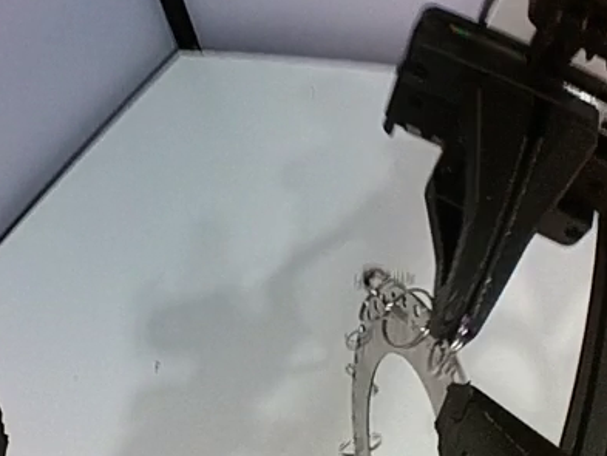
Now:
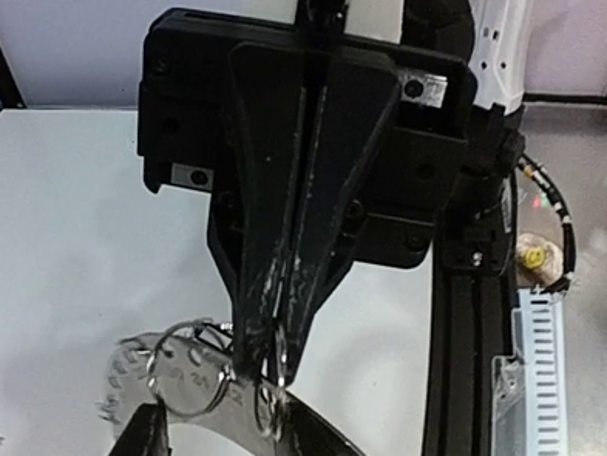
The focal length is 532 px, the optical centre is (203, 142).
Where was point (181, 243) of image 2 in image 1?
[356, 191]
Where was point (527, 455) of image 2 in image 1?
out of view
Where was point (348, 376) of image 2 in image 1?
[506, 338]
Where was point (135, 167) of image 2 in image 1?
[313, 115]
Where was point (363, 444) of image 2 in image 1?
[512, 407]
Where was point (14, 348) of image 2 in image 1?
[180, 278]
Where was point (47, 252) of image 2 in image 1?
[220, 190]
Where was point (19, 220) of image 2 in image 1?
[193, 157]
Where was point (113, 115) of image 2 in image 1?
[291, 64]
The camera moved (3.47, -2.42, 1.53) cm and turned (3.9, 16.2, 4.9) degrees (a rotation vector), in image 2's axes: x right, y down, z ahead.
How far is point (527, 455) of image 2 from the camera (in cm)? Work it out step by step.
Same point in image 1: out of view, so can't triangulate
Estimated depth ~ 32.1 cm
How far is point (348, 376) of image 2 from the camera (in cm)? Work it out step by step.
Same point in image 1: (506, 338)
Lens distortion: too large to triangulate
Estimated depth ~ 42.3 cm
